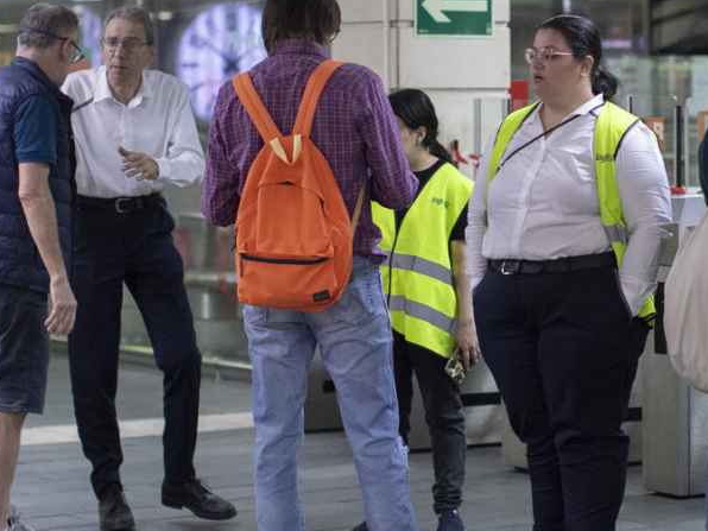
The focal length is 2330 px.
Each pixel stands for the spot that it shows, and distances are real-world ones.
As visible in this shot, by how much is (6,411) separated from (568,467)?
1.82m

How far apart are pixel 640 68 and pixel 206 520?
45.0 ft

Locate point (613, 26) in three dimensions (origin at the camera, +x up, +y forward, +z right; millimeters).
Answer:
(2324, 22548, 2522)

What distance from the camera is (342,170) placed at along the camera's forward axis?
638 cm

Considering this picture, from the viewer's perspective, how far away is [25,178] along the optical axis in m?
7.29

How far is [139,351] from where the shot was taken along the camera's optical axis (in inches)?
576

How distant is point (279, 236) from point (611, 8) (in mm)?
16419

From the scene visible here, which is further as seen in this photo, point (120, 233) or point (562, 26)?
point (120, 233)

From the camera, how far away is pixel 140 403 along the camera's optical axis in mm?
12397

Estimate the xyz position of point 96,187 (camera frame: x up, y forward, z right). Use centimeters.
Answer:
(28, 825, -89)

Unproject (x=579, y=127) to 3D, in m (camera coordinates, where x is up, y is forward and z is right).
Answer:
(0.40, 6.76, 0.65)

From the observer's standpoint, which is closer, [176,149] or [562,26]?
[562,26]

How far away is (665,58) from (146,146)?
10.5 m

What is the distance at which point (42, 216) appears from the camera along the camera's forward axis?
7.29m

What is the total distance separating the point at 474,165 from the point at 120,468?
3.20m

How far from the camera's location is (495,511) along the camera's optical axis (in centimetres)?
863

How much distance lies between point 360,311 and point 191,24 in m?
8.26

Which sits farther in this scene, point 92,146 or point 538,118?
point 92,146

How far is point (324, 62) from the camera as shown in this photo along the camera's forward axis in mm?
6423

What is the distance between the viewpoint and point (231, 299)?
46.1ft

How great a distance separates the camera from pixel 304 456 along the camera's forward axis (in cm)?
1010
